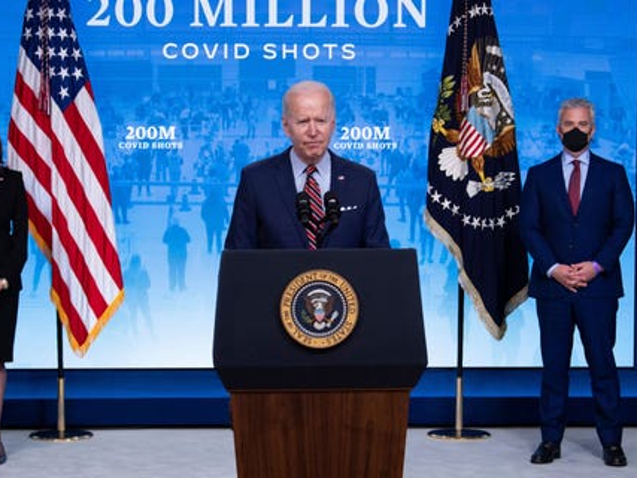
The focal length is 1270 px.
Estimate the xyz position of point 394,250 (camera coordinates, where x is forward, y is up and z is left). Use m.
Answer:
(2.83, -0.02, -0.17)

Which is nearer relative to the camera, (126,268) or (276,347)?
(276,347)

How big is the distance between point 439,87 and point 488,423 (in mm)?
1819

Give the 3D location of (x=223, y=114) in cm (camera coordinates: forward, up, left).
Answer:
(707, 70, 53)

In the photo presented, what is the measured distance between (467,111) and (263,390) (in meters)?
3.96

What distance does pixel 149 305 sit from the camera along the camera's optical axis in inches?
279

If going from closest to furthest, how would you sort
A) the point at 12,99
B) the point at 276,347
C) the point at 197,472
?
1. the point at 276,347
2. the point at 197,472
3. the point at 12,99

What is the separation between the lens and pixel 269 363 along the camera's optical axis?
2.72m

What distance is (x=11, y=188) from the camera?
5817mm

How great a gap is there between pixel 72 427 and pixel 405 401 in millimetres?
4263

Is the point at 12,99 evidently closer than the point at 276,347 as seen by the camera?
No

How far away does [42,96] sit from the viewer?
639 centimetres

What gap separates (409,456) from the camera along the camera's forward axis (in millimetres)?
6040

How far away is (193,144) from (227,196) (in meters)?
0.35

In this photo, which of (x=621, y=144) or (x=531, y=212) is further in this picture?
(x=621, y=144)

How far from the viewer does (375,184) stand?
11.1ft

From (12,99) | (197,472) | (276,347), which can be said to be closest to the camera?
(276,347)

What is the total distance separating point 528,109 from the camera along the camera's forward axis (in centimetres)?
717

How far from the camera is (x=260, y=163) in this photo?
11.2 ft

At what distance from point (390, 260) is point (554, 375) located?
3.41 metres

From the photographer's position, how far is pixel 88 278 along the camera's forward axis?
6464 mm

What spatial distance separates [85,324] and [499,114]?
2372mm

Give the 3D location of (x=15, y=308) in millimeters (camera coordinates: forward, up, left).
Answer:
(5841, -322, 1405)
